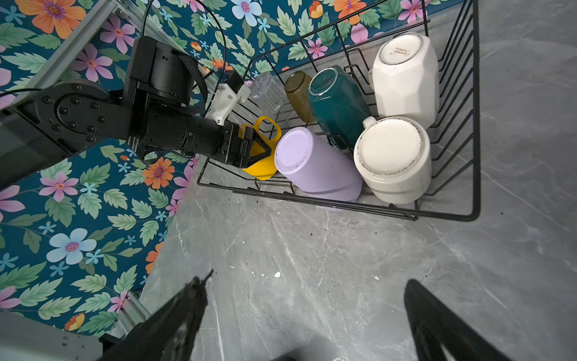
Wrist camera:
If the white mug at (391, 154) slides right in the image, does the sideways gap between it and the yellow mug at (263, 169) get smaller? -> no
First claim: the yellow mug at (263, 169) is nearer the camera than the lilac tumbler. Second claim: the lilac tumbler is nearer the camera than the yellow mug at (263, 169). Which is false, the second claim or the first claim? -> the first claim
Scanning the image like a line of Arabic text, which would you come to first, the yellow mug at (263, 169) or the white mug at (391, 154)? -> the white mug
